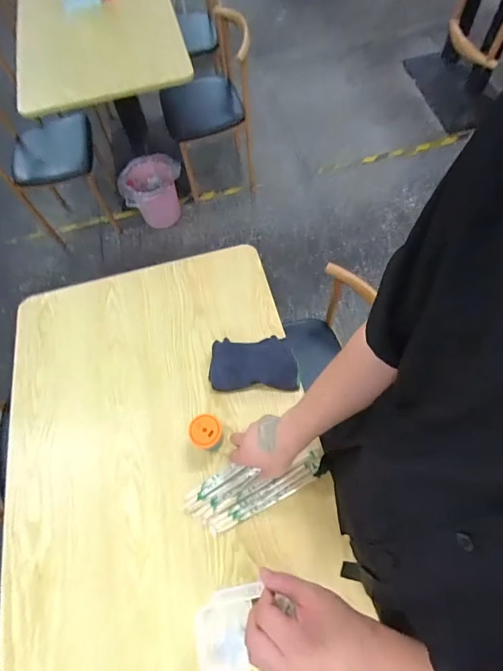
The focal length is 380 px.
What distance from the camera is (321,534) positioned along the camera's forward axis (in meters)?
0.63

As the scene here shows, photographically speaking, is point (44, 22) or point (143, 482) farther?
point (44, 22)

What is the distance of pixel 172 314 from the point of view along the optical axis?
87.0 centimetres

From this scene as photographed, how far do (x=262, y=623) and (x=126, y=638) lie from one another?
1.031ft

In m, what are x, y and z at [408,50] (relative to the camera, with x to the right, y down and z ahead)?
(0.891, -1.619, 2.149)

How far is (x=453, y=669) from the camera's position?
0.31m

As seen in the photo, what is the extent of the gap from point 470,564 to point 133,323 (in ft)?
2.43

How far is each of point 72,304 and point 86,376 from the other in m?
0.20

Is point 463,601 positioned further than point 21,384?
No

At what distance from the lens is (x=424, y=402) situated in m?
0.31

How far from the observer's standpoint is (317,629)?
1.288 feet

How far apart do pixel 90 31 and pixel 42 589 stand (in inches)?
56.91

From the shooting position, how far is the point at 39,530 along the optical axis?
0.67 metres

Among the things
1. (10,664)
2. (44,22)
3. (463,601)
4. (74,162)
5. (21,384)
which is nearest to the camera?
(463,601)

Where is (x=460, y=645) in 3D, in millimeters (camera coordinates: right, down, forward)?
(166, 246, 300)

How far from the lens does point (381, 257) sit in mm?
1654

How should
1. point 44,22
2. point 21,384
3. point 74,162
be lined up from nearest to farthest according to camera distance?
point 21,384 < point 44,22 < point 74,162

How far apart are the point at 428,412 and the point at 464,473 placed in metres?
0.06

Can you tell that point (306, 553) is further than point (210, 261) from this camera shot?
No

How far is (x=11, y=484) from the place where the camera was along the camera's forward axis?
717 millimetres

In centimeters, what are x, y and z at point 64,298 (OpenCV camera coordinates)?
(-43.2, -8.5, 87.3)

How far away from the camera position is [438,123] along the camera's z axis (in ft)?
6.45

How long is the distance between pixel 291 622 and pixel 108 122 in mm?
1962
